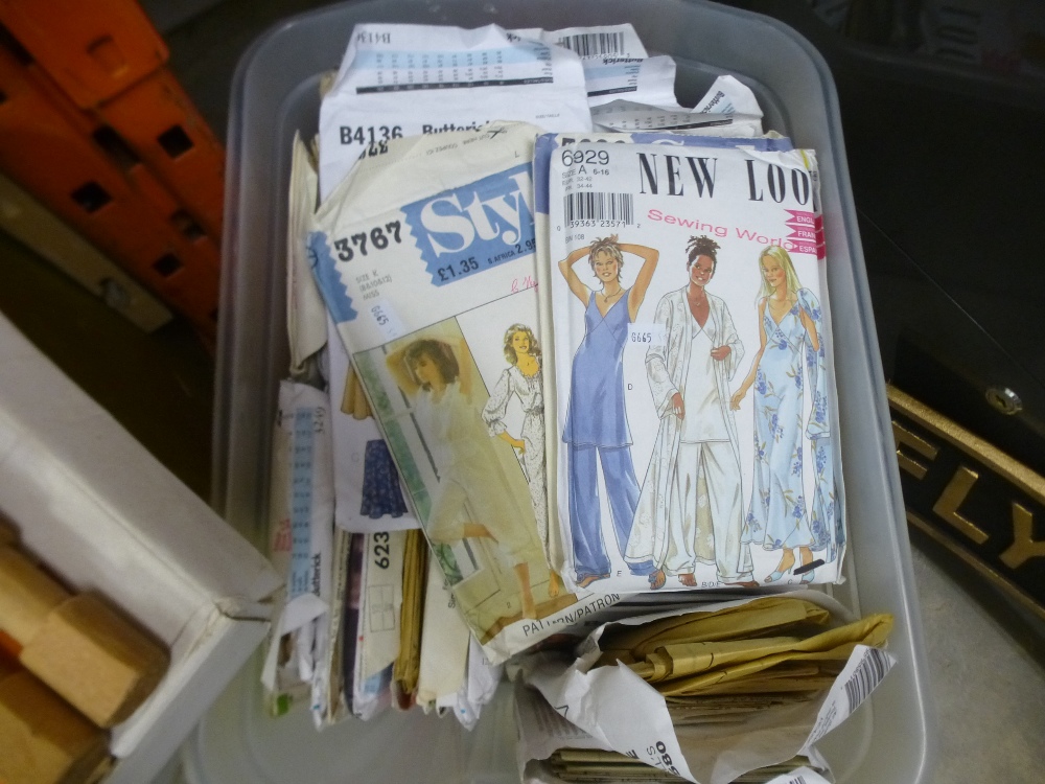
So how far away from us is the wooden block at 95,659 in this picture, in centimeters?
It's roughly 53.5 cm from the lens.
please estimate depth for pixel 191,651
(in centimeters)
Approximately 56.6 cm.
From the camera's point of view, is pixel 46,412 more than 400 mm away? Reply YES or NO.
YES.
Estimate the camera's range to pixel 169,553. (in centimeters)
57.1 cm.
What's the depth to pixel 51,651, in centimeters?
Estimated at 53.2 cm.
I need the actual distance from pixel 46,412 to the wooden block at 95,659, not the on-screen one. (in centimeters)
Just about 14.9 cm.
